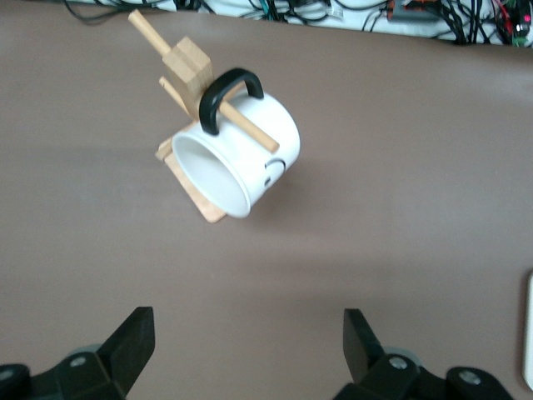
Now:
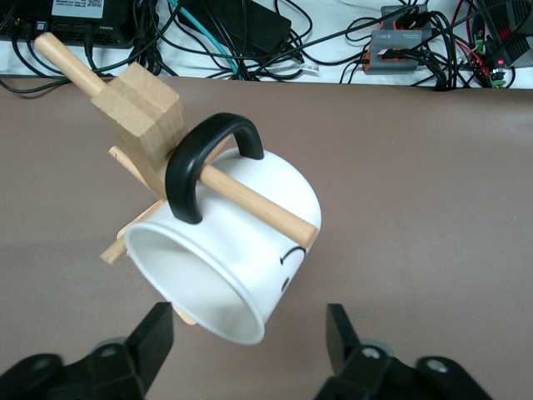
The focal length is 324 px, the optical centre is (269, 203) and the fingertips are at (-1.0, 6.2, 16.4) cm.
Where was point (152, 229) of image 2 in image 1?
[189, 137]
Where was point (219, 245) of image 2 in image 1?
[227, 150]
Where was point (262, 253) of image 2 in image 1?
[251, 157]
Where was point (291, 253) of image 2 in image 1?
[273, 163]
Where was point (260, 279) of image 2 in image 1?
[250, 174]
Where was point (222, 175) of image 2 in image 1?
[232, 108]
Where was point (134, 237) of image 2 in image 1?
[177, 142]
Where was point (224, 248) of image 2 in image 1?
[230, 152]
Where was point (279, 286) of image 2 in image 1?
[263, 181]
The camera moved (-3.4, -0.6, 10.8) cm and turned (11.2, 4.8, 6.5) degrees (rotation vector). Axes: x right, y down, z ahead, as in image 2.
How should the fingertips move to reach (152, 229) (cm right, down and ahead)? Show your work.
Match in image 1: (189, 137)
Lens distortion: small
Without the rotation = (189, 137) rotated by (-11.2, -4.8, -6.5) degrees = (158, 211)
Shift in y = 211 - 229 = -18 px
Pixels from centre = 211 - 203 = 8 px
Depth = (focal length × move down - pixels from centre × move ahead) / shift = (324 × (-0.6) - 8 × 10.8) / (-18) = (-194.4 - 86.4) / (-18) = -280.8 / (-18) = 15.6 cm
Right of the camera = (x - centre x) × depth / focal length = (152 - 269) × 15.6 / 324 = -5.6 cm
Down from the camera = (y - centre y) × depth / focal length = (229 - 203) × 15.6 / 324 = 1.3 cm
From the fingertips = (right, down, depth) - fingertips = (-5.6, 1.3, 15.6) - (-1.0, 6.2, 16.4) = (-4.6, -4.9, -0.8) cm
Would closing now pinch that exact spot? no
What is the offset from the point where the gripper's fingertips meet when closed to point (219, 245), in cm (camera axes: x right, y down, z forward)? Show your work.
Match in image 1: (227, 150)
Lens distortion: small
Without the rotation = (227, 150) rotated by (-11.2, -4.8, -6.5) degrees = (197, 220)
Shift in y = 220 - 245 = -25 px
Pixels from centre = 220 - 203 = 17 px
Depth = (focal length × move down - pixels from centre × move ahead) / shift = (324 × (-0.6) - 17 × 10.8) / (-25) = (-194.4 - 183.6) / (-25) = -378 / (-25) = 15.1 cm
Right of the camera = (x - centre x) × depth / focal length = (219 - 269) × 15.1 / 324 = -2.3 cm
Down from the camera = (y - centre y) × depth / focal length = (245 - 203) × 15.1 / 324 = 2.0 cm
From the fingertips = (right, down, depth) - fingertips = (-2.3, 2.0, 15.1) - (-1.0, 6.2, 16.4) = (-1.3, -4.2, -1.3) cm
Would closing now pinch that exact spot? no
